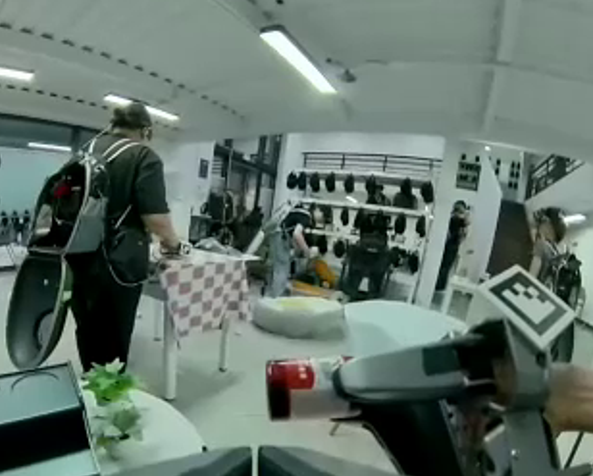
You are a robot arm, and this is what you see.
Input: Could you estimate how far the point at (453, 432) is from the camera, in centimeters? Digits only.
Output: 17.2
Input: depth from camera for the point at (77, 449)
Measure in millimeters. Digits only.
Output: 278
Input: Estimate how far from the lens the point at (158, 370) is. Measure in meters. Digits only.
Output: 1.615
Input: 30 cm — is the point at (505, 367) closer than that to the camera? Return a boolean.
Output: True
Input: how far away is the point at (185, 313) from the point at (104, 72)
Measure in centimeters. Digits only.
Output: 338.7
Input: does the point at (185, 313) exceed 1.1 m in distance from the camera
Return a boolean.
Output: True
